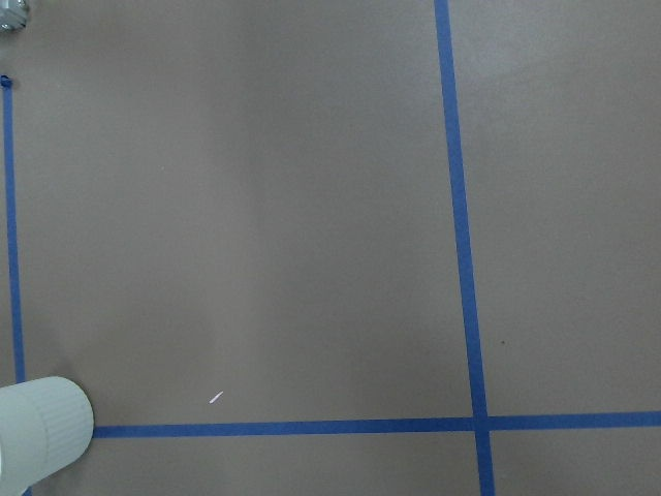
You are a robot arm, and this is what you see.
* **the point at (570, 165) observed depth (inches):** 13
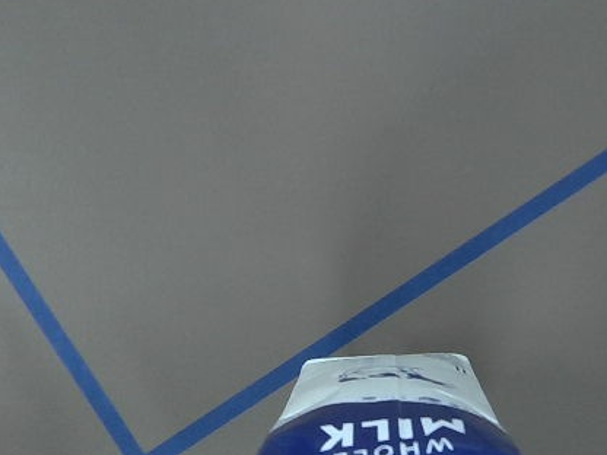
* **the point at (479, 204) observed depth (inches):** 14
